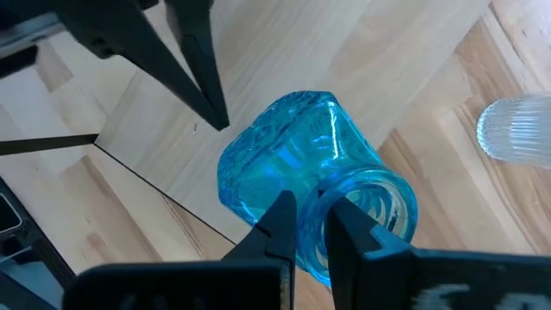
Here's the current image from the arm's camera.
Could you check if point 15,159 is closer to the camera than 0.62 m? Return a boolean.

true

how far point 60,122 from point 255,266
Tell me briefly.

About 0.337 m.

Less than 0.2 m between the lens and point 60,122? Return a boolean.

false

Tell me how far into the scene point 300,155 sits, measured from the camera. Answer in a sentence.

Its depth is about 0.114 m.

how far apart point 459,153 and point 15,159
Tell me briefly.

About 0.450 m.

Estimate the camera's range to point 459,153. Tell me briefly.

Estimated at 0.264 m.

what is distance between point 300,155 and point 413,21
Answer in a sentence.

It's about 0.167 m.

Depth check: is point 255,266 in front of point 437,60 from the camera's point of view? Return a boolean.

true

